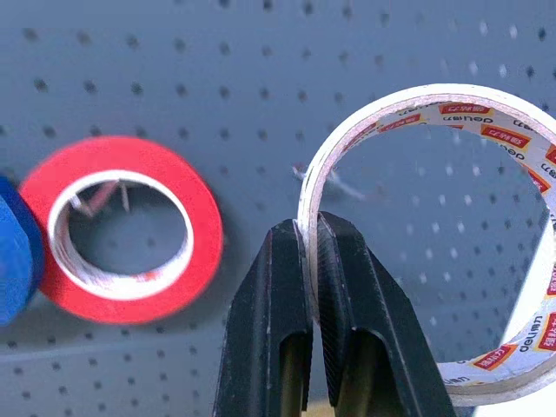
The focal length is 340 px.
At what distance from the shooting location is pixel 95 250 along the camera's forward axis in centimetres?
20.7

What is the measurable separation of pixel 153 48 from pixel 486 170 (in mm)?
247

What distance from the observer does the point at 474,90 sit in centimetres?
9.0

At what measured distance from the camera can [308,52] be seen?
0.202m

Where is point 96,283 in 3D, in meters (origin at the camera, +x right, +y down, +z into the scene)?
(-0.105, 0.045, 0.202)

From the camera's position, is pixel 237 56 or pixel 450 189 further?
pixel 450 189

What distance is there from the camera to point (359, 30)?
0.204m

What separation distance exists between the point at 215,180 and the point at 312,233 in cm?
13.4

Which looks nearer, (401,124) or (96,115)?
(401,124)

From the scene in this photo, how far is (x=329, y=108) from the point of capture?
0.216 metres

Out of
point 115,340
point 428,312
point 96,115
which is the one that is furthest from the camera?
point 428,312

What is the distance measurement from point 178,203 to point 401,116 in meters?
0.138

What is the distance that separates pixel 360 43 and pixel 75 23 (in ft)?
0.523

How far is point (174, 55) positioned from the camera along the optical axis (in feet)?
0.617

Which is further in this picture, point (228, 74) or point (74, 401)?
point (74, 401)

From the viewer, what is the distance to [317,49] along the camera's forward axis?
0.202 m

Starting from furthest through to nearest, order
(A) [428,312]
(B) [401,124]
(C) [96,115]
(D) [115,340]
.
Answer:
(A) [428,312] > (D) [115,340] > (C) [96,115] > (B) [401,124]

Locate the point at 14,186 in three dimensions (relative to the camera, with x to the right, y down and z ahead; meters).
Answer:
(-0.142, -0.012, 0.185)

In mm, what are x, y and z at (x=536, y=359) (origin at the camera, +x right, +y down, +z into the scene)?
(74, 42, 94)

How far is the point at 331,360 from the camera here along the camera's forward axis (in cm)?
7.0

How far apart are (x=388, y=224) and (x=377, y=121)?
17.5cm

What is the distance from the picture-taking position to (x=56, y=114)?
0.186 metres
